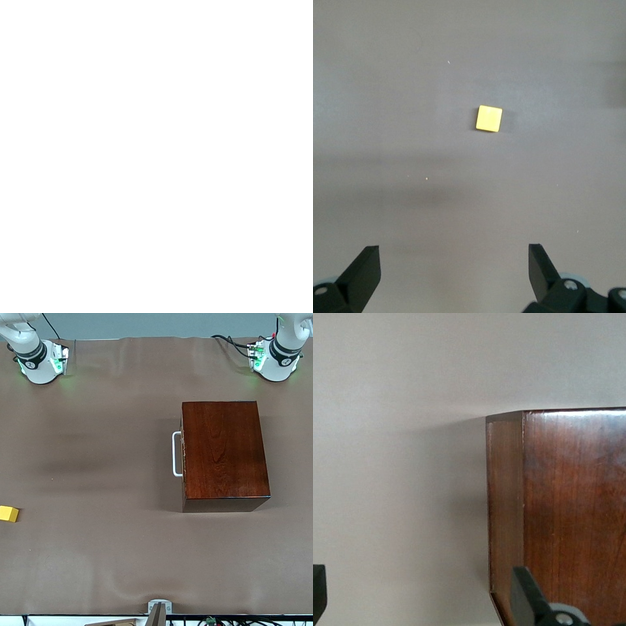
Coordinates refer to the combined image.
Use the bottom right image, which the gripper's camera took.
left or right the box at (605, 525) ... Right
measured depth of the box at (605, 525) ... 0.388 m
